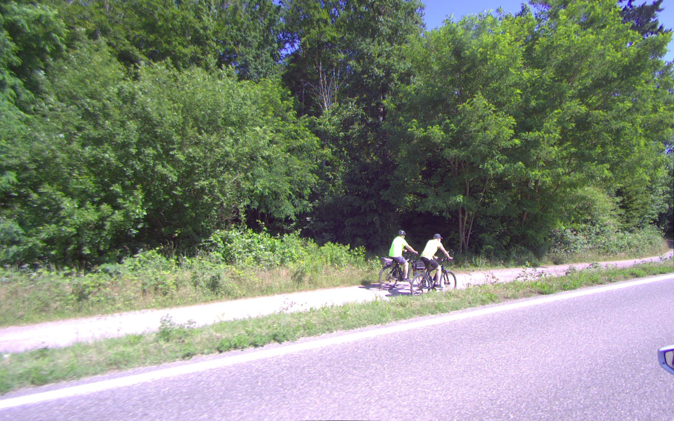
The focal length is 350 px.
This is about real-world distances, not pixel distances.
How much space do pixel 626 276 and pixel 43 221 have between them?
15.3 m

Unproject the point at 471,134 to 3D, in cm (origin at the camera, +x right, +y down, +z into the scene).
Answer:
(502, -289, 1315)

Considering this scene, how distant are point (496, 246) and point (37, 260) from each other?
18959mm

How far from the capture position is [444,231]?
1913 centimetres

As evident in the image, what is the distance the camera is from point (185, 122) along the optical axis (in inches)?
458

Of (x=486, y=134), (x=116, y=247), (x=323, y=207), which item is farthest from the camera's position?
(x=323, y=207)

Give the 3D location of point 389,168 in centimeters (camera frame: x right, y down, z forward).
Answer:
(267, -226, 1838)

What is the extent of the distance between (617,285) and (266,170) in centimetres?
1520

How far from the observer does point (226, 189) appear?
1047 cm

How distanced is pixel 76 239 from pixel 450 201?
13.2 m

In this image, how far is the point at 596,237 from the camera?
22184 millimetres

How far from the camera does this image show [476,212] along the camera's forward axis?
1715 cm

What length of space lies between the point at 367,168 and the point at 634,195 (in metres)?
27.8

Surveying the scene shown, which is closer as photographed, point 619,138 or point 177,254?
point 177,254

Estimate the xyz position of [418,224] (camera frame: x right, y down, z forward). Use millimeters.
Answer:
(4460, 602, 19576)

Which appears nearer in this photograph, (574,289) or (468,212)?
(574,289)

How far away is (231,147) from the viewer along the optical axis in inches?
440

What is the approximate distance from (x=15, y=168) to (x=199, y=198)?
17.1 ft

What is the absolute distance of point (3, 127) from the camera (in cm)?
997

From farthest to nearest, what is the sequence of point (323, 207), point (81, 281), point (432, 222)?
1. point (323, 207)
2. point (432, 222)
3. point (81, 281)

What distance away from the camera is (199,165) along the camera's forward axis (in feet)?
37.3

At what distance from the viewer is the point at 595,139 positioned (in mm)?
13830

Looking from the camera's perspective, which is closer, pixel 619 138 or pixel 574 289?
pixel 574 289
